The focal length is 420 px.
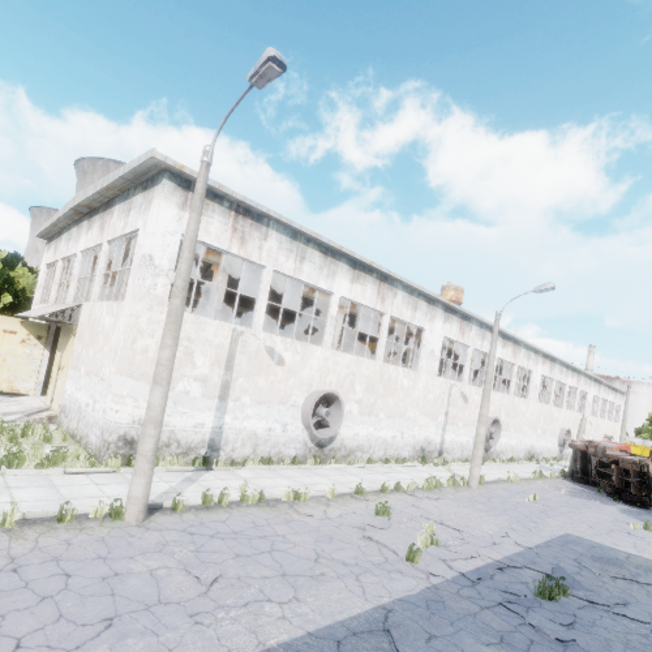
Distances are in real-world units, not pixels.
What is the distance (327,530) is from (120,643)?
6480mm

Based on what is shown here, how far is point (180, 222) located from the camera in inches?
562

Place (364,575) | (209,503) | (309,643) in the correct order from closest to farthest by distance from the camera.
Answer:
(309,643)
(364,575)
(209,503)

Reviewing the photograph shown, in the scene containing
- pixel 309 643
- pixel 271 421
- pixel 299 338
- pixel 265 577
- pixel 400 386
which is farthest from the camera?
pixel 299 338

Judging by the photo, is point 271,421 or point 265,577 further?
point 271,421

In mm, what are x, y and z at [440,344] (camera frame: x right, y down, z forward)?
(7066, 1257, 26590)

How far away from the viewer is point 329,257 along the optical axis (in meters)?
19.4

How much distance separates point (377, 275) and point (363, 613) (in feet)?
55.0

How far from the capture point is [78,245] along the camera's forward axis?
66.8ft

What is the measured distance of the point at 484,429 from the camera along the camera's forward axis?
68.8 ft

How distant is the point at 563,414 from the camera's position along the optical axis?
44.5 meters

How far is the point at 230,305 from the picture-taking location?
33257mm

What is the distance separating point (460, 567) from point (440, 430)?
1739 centimetres

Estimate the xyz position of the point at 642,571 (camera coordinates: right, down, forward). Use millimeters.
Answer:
(9343, 7328, 12590)

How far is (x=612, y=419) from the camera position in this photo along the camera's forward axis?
60.0 m

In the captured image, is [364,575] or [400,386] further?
[400,386]

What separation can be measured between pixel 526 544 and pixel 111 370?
14.5 m

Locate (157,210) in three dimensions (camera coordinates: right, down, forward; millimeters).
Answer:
(-5610, -3780, 13683)

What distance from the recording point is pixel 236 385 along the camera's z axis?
631 inches

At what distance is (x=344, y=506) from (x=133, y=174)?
13.6m

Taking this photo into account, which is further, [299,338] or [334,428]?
[299,338]

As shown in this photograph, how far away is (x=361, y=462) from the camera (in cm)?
2109

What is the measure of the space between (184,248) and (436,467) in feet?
68.2
